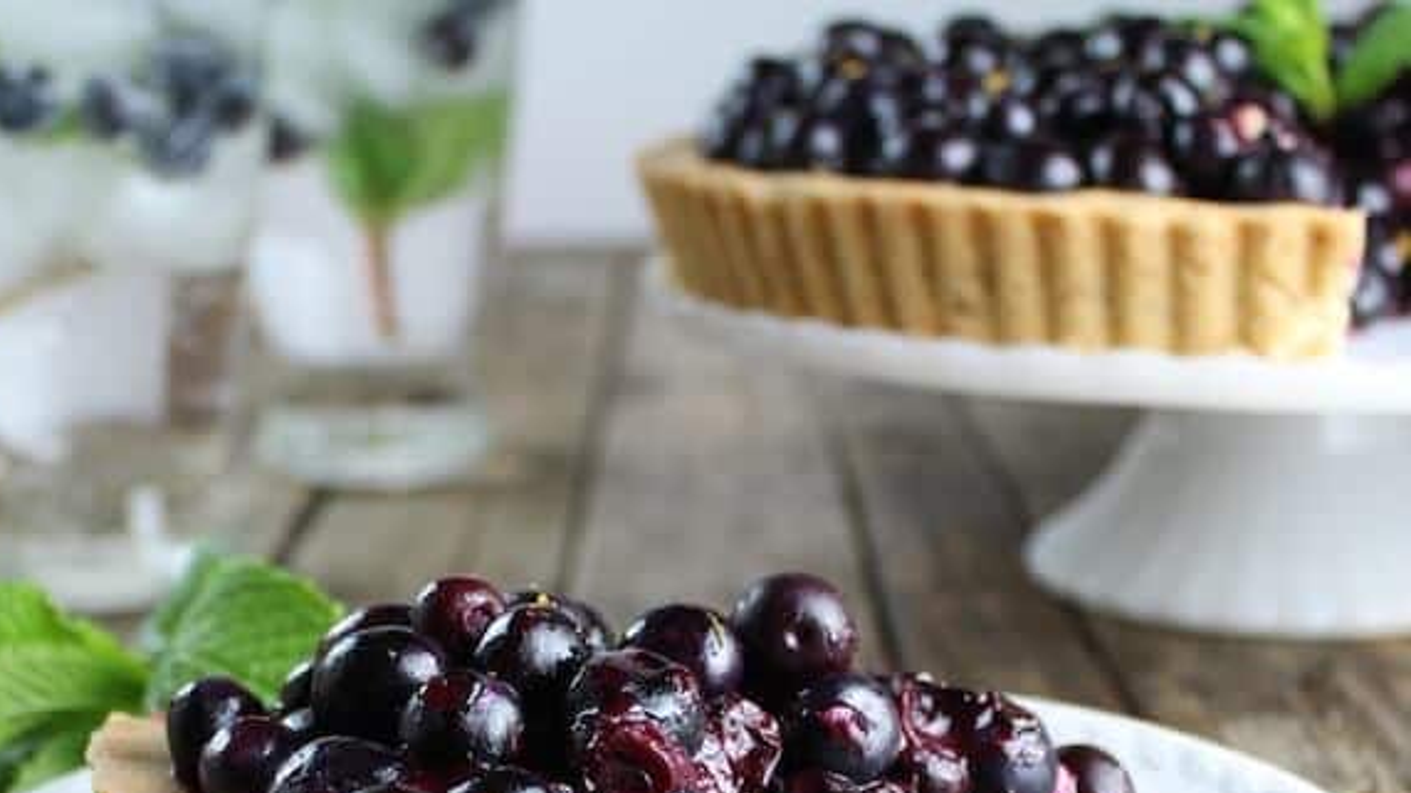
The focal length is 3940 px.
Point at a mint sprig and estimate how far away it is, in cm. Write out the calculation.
Location: (413, 151)
Edges: (332, 179), (507, 117)
Apparent size = √((507 - 332)² + (179 - 117)²) = 186 px
Actual size ≈ 3.4 cm
Depth = focal length × actual size / apparent size = 3940 × 3.4 / 186 = 72.0 cm
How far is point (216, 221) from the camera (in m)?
0.64
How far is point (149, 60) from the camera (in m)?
0.62
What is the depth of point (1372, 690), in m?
0.59
